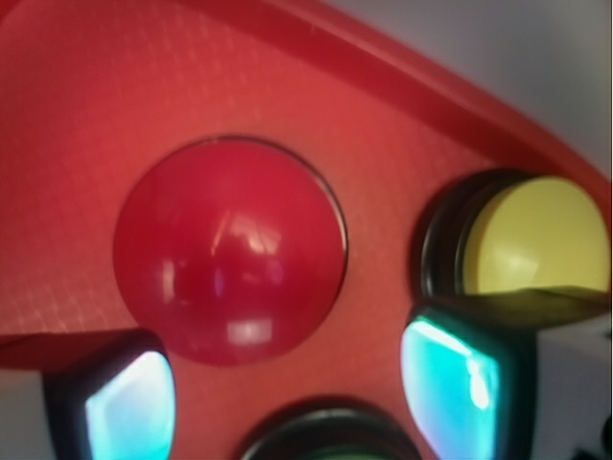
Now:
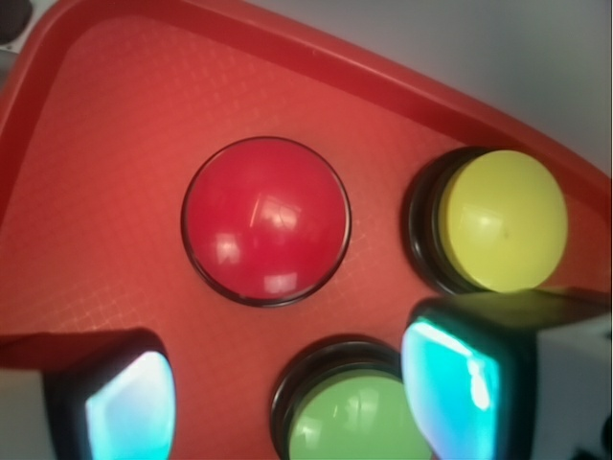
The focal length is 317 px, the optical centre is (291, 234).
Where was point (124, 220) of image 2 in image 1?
[46, 235]
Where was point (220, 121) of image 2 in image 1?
[183, 110]
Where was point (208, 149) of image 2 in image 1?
[163, 147]
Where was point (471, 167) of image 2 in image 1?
[512, 197]
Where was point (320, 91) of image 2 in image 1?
[317, 81]
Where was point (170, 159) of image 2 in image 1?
[112, 156]
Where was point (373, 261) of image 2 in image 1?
[371, 306]
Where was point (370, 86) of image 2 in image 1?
[382, 80]
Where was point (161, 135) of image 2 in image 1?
[102, 124]
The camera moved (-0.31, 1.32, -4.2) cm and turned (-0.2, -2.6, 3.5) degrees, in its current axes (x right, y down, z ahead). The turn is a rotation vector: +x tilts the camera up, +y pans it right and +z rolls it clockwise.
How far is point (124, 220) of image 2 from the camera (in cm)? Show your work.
In image 1: (46, 235)
Lens distortion: too large to triangulate
Depth by eye ~ 16.6 cm
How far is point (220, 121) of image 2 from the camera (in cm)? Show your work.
In image 1: (183, 110)
Lens distortion: small
Corrected for the turn = (183, 110) rotated by (0.2, 2.6, -3.5) degrees = (191, 117)
Shift in x = 191 - 220 = -29 px
Pixels from centre = 191 - 291 = -100 px
Depth = (focal length * move right - pixels from centre * move ahead) / shift = (317 * (-0.31) - (-100) * (-4.2)) / (-29) = (-98.27 - 420) / (-29) = -518.27 / (-29) = 17.9 cm
